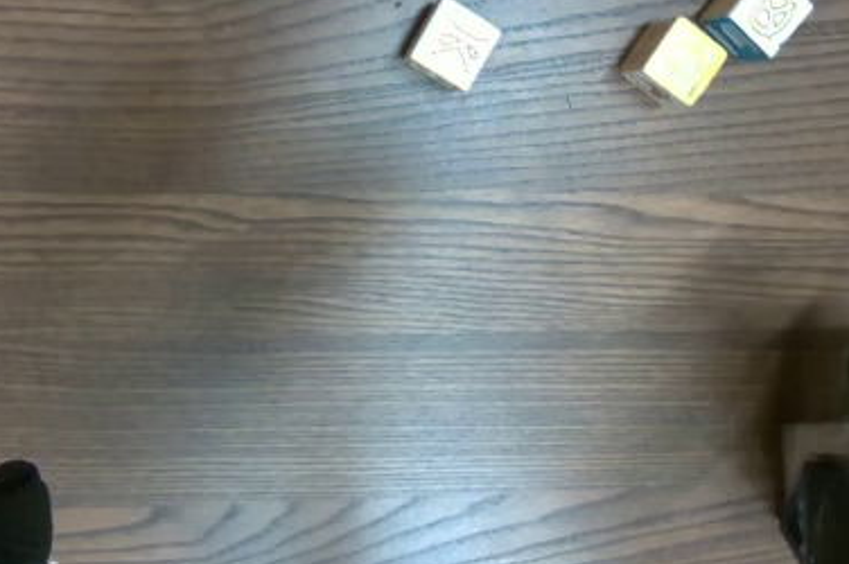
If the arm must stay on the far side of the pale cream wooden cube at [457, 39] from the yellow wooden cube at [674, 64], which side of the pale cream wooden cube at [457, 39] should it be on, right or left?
left
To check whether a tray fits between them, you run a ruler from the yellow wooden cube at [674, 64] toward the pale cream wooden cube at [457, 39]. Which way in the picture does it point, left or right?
left
